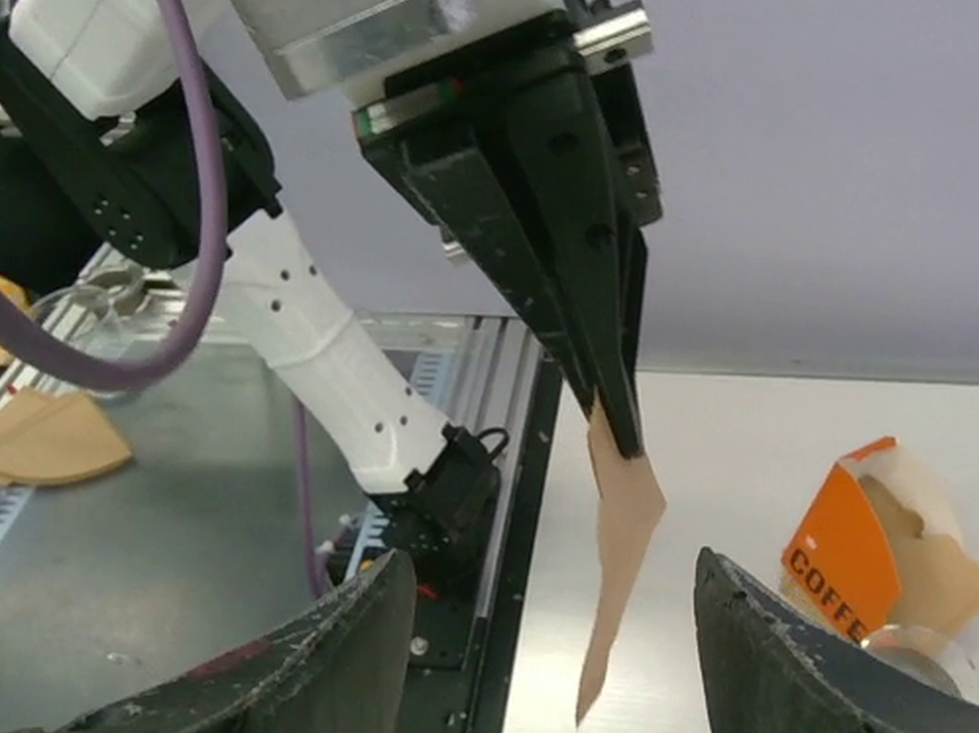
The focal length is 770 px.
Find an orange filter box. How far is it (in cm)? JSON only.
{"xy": [873, 559], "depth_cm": 53.5}
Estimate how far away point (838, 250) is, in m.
0.738
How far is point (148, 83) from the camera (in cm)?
35.6
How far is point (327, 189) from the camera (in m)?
0.759
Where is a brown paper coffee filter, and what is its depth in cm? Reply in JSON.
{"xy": [633, 504], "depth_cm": 26.2}
